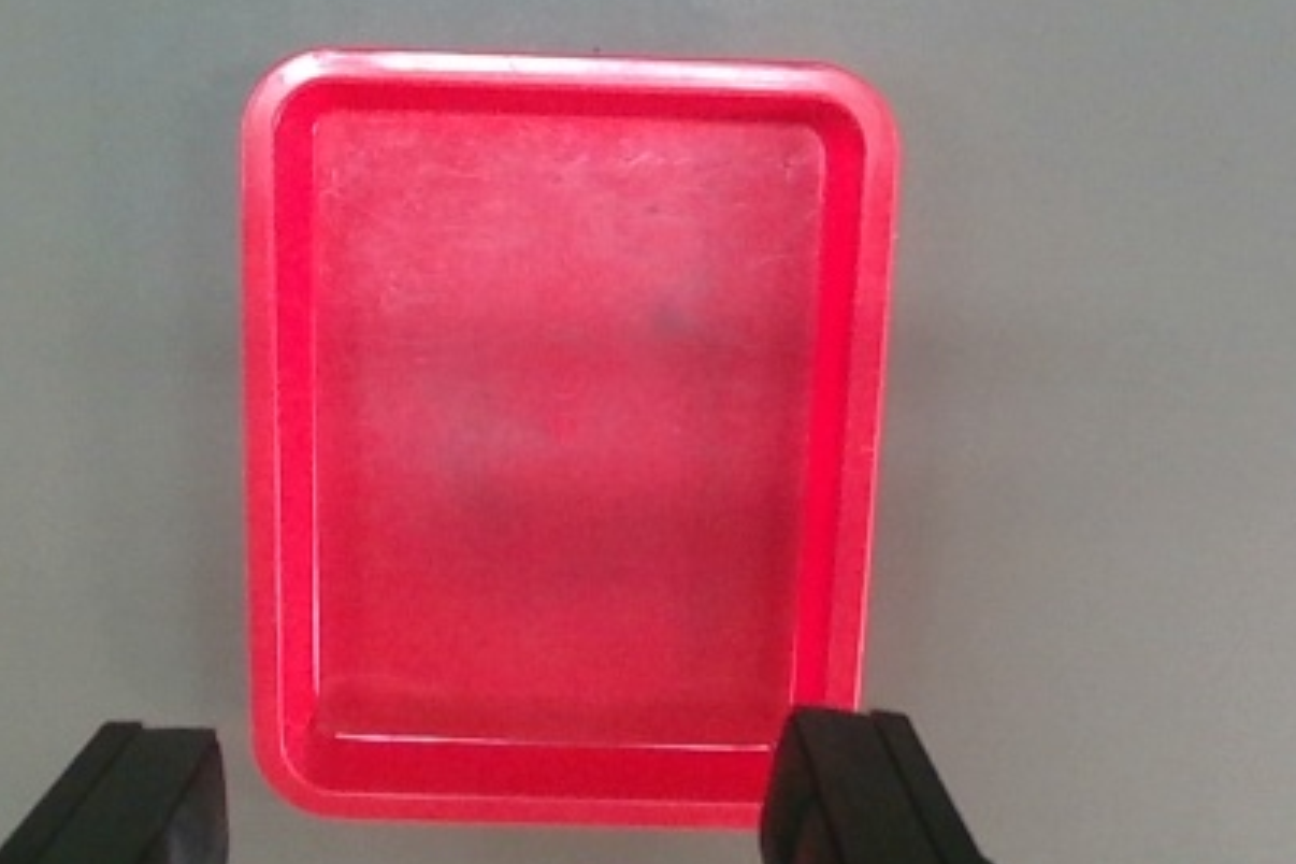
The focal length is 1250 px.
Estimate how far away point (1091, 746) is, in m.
0.576
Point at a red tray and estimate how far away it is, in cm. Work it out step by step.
Location: (565, 294)
Edge pixels: (551, 821), (571, 61)
Span in pixels = sqrt((571 - 551)^2 + (821 - 61)^2) = 760 px
Physical span: about 32.9 cm
Distance from the camera = focal length * physical span / span in pixels = 1250 * 32.9 / 760 = 54.1 cm
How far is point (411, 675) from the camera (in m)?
0.566
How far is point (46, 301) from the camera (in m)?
0.540
